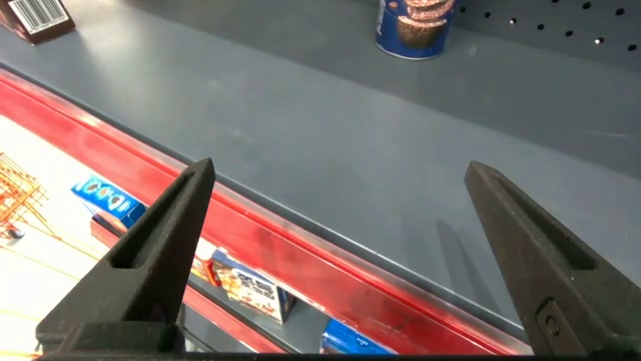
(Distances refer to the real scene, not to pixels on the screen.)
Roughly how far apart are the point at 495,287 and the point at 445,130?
0.111 m

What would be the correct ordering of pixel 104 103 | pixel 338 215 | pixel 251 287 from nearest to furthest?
pixel 338 215 < pixel 104 103 < pixel 251 287

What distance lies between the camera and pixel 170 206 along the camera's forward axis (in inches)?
3.81

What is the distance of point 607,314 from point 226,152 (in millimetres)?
186

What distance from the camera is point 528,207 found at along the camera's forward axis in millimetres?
96

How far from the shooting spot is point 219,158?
20.1 cm

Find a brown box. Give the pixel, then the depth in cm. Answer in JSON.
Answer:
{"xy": [36, 18], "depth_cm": 28.1}

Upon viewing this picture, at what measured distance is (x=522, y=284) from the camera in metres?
0.090

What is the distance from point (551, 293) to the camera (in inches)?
3.09

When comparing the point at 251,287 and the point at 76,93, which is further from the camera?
the point at 251,287

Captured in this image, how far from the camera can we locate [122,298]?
2.66 inches

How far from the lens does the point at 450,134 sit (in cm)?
22.1

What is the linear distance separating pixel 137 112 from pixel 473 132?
0.234 m

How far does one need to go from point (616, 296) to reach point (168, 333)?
0.094m

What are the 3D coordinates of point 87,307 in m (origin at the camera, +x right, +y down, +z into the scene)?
(-0.047, 0.026, 0.066)

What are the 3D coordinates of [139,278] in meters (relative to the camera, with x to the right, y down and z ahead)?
(-0.040, 0.022, 0.073)

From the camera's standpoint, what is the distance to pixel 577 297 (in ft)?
0.232

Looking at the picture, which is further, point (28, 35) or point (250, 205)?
point (28, 35)
